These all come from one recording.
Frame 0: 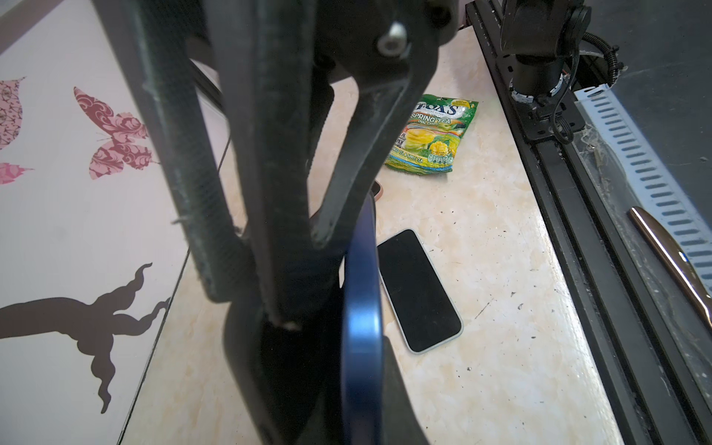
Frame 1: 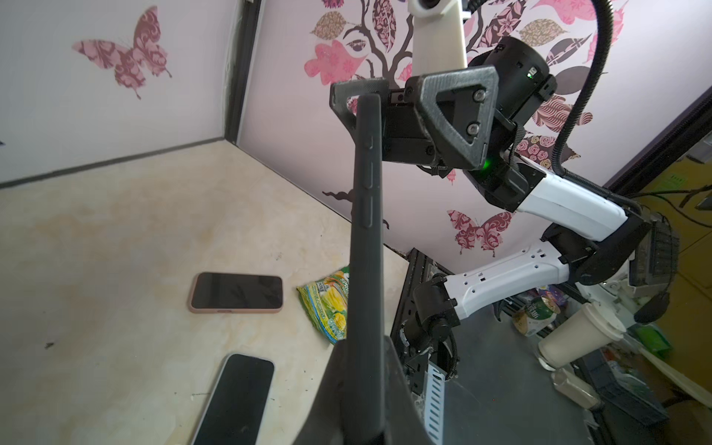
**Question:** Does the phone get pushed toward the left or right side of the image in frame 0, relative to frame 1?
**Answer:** right

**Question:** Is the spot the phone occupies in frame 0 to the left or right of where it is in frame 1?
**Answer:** right

